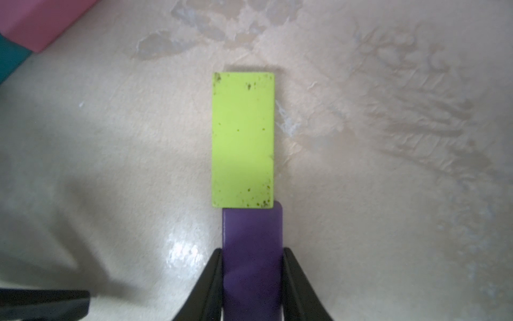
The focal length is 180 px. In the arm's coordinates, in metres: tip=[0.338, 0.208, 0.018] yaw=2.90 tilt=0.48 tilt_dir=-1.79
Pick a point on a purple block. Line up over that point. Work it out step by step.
Purple block: at (252, 231)
Going straight down, the gripper lands at: (254, 262)
Gap right in the picture ≈ -0.001 m
Gap up in the picture ≈ 0.017 m
Picture right, in the arm's axes = (cos(yaw), sin(yaw)) = (cos(2.90), sin(2.90)) = (-0.971, 0.239)
Picture up, in the arm's axes = (-sin(yaw), cos(yaw)) = (-0.239, -0.971)
Move = gap right × picture right + gap up × picture up = -0.001 × (-0.971, 0.239) + 0.017 × (-0.239, -0.971) = (-0.003, -0.017) m
New position = tip + move = (0.338, 0.208) + (-0.003, -0.017) = (0.335, 0.191) m
Length of the move = √((-0.003)² + (-0.017)²) = 0.017 m
Lined up before moving (within 0.02 m)? 0.017 < 0.02, so yes
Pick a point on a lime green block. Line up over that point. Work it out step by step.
Lime green block: at (242, 139)
Going straight down, the gripper lands at: (254, 262)
Gap right in the picture ≈ -0.006 m
Gap up in the picture ≈ 0.059 m
Picture right, in the arm's axes = (cos(yaw), sin(yaw)) = (cos(2.90), sin(2.90)) = (-0.971, 0.239)
Picture up, in the arm's axes = (-sin(yaw), cos(yaw)) = (-0.239, -0.971)
Move = gap right × picture right + gap up × picture up = -0.006 × (-0.971, 0.239) + 0.059 × (-0.239, -0.971) = (-0.008, -0.059) m
New position = tip + move = (0.338, 0.208) + (-0.008, -0.059) = (0.330, 0.149) m
Length of the move = √((-0.008)² + (-0.059)²) = 0.060 m
Lined up before moving (within 0.02 m)? 0.060 ≥ 0.02, so no
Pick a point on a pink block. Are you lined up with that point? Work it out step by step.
Pink block: at (42, 22)
Going straight down, the gripper lands at: (254, 262)
Gap right in the picture ≈ -0.111 m
Gap up in the picture ≈ 0.116 m
Picture right, in the arm's axes = (cos(yaw), sin(yaw)) = (cos(2.90), sin(2.90)) = (-0.971, 0.239)
Picture up, in the arm's axes = (-sin(yaw), cos(yaw)) = (-0.239, -0.971)
Move = gap right × picture right + gap up × picture up = -0.111 × (-0.971, 0.239) + 0.116 × (-0.239, -0.971) = (0.080, -0.139) m
New position = tip + move = (0.338, 0.208) + (0.080, -0.139) = (0.418, 0.069) m
Length of the move = √(0.080² + (-0.139)²) = 0.160 m
Lined up (within 0.02 m)? 0.160 ≥ 0.02, so no
